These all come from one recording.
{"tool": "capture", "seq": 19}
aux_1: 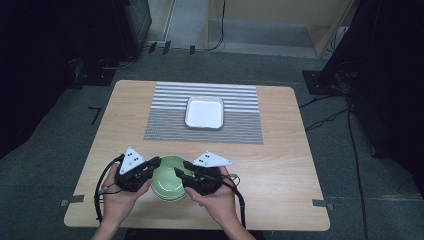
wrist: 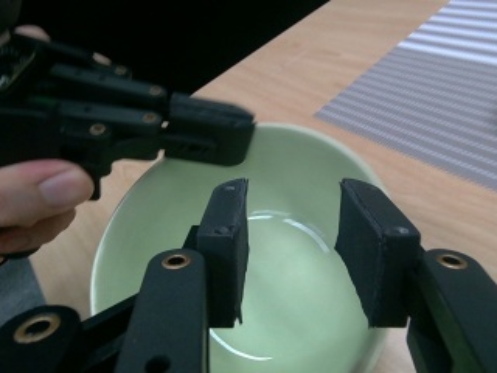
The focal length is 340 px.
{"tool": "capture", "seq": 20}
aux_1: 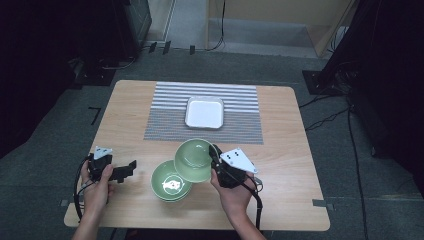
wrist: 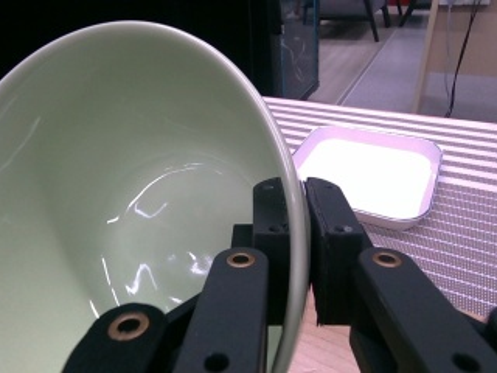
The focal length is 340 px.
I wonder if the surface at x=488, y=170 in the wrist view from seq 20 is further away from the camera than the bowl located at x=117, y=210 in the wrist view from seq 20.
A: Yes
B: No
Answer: A
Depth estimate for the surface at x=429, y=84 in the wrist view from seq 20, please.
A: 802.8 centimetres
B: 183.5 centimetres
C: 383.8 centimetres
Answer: B
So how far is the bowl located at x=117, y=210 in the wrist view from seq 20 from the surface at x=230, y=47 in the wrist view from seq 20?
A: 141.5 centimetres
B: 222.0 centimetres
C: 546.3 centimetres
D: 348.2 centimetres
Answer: A
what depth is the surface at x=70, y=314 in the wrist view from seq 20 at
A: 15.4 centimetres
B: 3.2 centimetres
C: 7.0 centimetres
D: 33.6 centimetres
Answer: A
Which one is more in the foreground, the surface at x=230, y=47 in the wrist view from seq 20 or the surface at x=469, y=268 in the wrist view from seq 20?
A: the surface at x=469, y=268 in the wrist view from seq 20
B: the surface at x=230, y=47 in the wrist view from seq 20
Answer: A
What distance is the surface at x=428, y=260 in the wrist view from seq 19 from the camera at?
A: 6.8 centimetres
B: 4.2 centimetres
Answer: A
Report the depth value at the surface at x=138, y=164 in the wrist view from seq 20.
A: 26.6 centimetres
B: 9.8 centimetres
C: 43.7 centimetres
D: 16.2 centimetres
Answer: D
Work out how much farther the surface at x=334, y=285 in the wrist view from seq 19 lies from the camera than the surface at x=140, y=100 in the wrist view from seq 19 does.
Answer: 2.5 centimetres
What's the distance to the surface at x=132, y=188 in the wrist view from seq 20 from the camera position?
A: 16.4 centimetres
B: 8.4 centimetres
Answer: A
